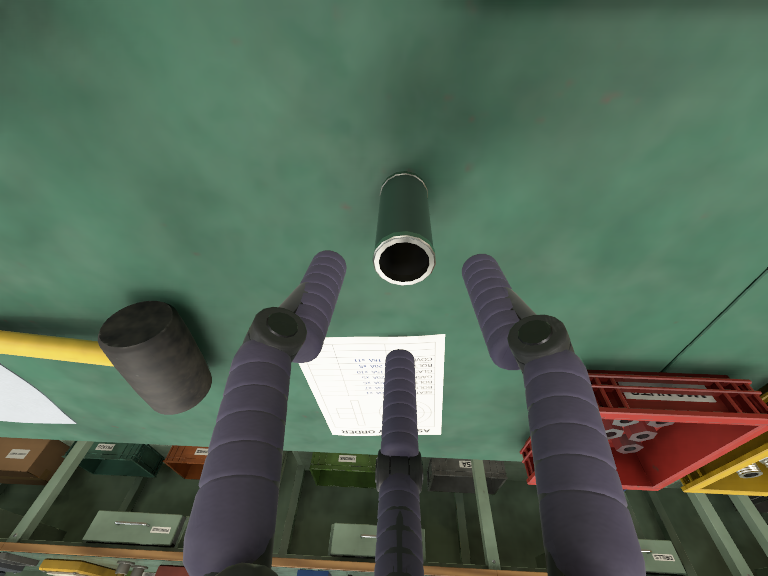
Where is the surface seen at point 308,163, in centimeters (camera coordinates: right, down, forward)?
(-4.5, -7.4, 19.5)

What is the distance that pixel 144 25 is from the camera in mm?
153

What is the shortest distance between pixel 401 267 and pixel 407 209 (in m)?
0.03

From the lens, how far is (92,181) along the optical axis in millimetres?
209

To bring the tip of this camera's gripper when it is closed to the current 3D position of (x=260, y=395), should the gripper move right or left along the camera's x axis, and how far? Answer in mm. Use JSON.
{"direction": "left", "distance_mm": 33}

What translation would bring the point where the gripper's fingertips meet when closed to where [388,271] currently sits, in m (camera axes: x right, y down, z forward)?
(-0.005, -0.020, 0.034)

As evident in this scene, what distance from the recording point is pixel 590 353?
306mm

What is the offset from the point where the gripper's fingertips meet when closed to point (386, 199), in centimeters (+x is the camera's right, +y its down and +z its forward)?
(-0.6, -6.0, 4.8)

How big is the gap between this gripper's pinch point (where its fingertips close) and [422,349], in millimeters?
189

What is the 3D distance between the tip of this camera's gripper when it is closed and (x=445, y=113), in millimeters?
116

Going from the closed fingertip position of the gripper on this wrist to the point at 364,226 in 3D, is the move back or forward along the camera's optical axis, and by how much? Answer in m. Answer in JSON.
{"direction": "forward", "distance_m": 0.093}

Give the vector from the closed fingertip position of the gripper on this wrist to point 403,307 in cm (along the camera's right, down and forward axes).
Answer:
(0.9, 0.5, 14.5)

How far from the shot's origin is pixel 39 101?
0.583 feet

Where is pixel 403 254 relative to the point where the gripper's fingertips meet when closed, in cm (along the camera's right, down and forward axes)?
(0.3, -3.0, 5.2)

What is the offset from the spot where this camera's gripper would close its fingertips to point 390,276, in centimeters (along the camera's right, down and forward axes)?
(-0.4, -1.7, 3.3)

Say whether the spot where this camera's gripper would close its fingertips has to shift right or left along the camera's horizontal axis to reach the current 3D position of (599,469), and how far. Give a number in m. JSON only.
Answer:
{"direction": "right", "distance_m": 0.029}

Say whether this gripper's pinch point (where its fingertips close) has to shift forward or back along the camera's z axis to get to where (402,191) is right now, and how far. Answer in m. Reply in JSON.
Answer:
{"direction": "forward", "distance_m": 0.047}

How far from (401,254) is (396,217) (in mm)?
28

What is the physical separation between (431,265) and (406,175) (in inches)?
2.64

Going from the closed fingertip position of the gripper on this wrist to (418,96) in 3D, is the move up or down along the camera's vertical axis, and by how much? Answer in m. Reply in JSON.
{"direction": "up", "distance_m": 0.110}
